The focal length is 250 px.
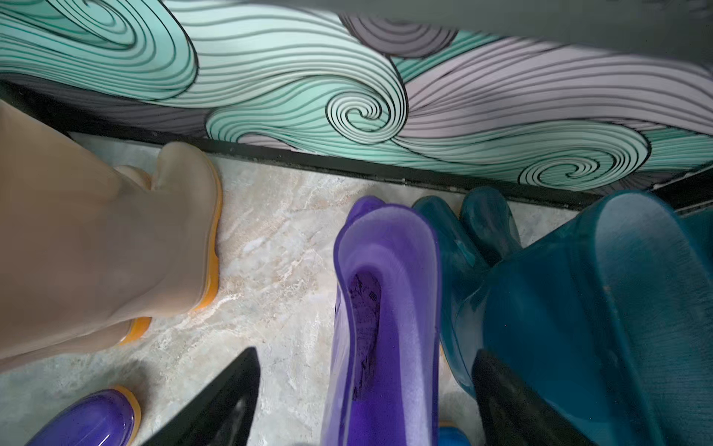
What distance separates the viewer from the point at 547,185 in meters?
0.44

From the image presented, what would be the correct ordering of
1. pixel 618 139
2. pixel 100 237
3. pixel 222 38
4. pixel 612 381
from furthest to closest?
pixel 618 139 → pixel 222 38 → pixel 100 237 → pixel 612 381

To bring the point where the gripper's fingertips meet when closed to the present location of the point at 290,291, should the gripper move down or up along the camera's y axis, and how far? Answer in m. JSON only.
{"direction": "down", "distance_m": 0.047}

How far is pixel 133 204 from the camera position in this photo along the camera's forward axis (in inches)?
9.51

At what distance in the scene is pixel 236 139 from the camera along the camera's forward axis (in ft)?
1.48

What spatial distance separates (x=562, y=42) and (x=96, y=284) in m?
0.45

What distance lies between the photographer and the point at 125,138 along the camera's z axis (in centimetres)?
44.8

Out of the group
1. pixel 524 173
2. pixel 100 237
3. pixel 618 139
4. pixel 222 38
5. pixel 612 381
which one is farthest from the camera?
pixel 524 173

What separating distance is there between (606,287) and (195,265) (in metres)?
0.39

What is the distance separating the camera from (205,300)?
345 millimetres

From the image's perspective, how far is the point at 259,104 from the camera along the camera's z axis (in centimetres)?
37.1

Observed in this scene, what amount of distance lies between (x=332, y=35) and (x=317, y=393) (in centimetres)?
40.4

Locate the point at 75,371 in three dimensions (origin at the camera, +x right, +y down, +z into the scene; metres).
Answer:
(-0.386, 0.188, 0.336)

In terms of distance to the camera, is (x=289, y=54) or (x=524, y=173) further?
(x=524, y=173)

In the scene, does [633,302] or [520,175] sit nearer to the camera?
[633,302]

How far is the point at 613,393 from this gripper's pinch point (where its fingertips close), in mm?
115

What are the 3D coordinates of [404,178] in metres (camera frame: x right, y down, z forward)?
(0.074, -0.070, 0.444)

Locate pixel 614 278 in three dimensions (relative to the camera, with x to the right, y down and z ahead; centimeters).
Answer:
(11.9, 2.6, 11.9)

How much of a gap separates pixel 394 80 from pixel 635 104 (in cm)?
26.6

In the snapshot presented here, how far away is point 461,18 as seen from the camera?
227 mm

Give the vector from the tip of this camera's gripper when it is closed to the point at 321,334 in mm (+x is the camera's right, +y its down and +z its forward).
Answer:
(-60, 101, 261)

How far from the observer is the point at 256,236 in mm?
395

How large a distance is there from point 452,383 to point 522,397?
0.33 meters

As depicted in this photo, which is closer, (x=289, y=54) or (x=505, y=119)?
(x=289, y=54)

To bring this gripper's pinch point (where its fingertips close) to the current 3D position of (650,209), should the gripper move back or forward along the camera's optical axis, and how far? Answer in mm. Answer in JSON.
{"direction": "forward", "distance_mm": 26}

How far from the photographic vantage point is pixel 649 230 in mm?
120

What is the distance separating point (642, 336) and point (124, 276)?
0.36m
